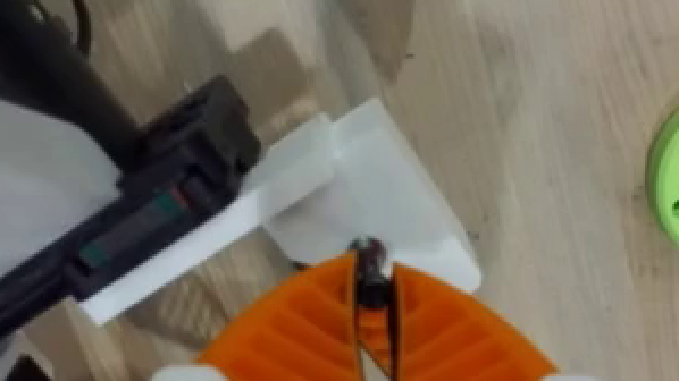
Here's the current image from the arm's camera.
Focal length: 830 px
- Relative to pixel (412, 282), how far back does pixel (359, 112) sit?
- 51 mm
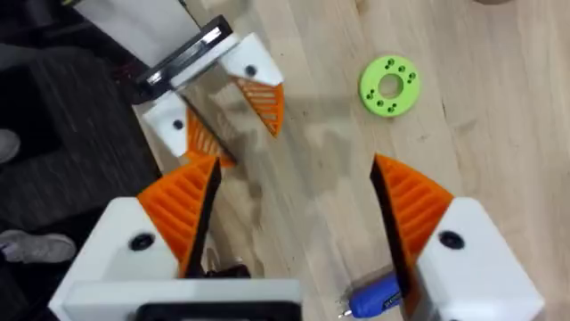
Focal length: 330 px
- Relative to pixel (119, 20), how far back does pixel (77, 128) sit?
- 1110 mm
